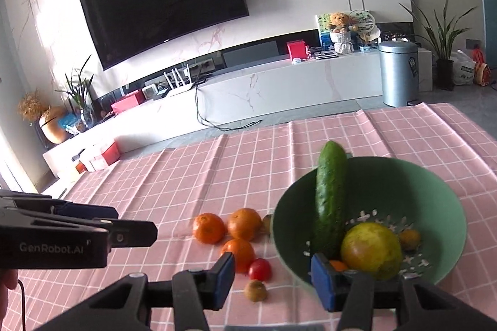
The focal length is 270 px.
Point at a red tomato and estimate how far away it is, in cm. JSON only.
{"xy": [260, 270], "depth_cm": 29.9}
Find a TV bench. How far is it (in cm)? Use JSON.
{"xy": [278, 85], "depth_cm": 164.9}
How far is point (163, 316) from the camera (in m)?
0.292
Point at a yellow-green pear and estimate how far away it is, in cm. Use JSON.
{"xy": [372, 251], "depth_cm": 23.9}
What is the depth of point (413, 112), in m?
0.552
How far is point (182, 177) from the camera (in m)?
0.547
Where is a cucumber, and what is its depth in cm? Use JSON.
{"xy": [330, 197], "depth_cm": 28.5}
